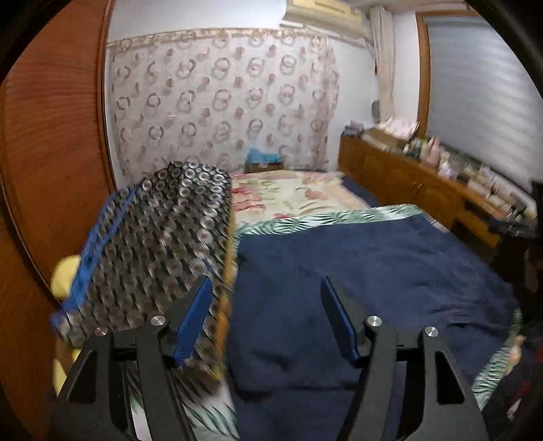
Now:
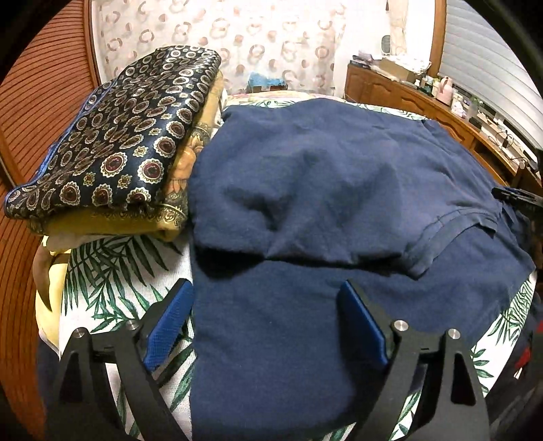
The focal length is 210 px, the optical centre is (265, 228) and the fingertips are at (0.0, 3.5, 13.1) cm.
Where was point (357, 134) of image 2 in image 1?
[352, 261]
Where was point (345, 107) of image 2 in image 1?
[342, 229]
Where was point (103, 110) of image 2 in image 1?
[131, 244]
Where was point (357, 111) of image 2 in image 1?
[352, 230]
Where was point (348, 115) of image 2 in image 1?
[344, 240]
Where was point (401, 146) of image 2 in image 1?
[389, 269]
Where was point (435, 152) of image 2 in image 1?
[417, 265]
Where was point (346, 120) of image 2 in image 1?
[343, 248]
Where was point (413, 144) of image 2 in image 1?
[400, 262]
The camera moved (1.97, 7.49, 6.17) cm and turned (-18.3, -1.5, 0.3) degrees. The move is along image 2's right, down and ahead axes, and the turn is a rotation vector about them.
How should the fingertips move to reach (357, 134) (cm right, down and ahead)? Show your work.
Match in image 1: (352, 261)
Lens distortion: too large to triangulate
Depth ≈ 20.1 cm
Right of the camera ≈ 10.2 cm
Down from the camera ≈ -10.5 cm
From the fingertips = (right, down, depth) - fingertips = (10.2, -10.5, 20.1) - (0.0, 3.5, 13.1) = (10.2, -14.0, 7.0) cm
Between the fingers? no
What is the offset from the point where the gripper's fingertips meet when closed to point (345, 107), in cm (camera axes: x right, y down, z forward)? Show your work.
Match in image 1: (342, 229)
Lens distortion: too large to triangulate
Depth ≈ 24.4 cm
Right of the camera ≈ 11.3 cm
Down from the camera ≈ -17.1 cm
From the fingertips = (right, down, depth) - fingertips = (11.3, -17.1, 24.4) - (0.0, 3.5, 13.1) = (11.3, -20.6, 11.3) cm
Between the fingers? no
